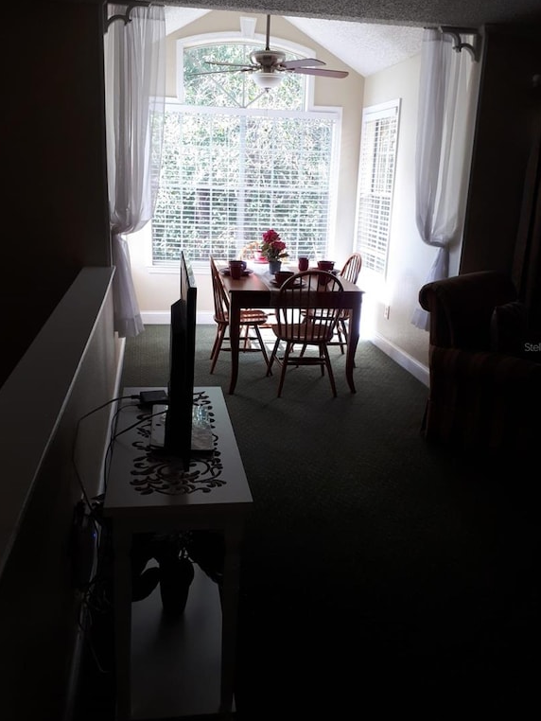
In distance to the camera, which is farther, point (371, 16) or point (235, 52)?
point (235, 52)

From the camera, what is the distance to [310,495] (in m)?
3.02

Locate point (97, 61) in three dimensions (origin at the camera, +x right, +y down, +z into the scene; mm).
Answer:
(-993, -1717, 3498)

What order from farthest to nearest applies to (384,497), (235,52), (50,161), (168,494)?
(235,52) → (50,161) → (384,497) → (168,494)

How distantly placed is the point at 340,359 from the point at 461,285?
1872 millimetres

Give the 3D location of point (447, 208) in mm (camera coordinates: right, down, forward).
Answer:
(1243, -1064, 4288)

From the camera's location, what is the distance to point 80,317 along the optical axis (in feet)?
8.26

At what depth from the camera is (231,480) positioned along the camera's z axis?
163 centimetres

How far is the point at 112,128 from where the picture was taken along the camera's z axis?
12.6 ft

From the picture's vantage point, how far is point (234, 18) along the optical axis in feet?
18.6

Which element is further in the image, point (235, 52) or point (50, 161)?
point (235, 52)

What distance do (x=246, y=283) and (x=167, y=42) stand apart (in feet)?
8.75

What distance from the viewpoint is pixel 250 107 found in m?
5.91

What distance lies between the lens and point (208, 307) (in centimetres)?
627

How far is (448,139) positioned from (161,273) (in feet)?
9.94

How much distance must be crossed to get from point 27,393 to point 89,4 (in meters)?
2.79

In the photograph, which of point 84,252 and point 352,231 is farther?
point 352,231

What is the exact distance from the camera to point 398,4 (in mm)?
3487

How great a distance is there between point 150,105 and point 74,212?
880 mm

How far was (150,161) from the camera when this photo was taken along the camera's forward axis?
4017mm

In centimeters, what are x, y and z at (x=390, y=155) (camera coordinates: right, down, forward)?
(106, -181, 540)

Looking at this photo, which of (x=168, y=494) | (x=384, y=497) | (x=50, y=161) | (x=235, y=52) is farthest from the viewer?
(x=235, y=52)

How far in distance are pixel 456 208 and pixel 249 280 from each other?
159cm
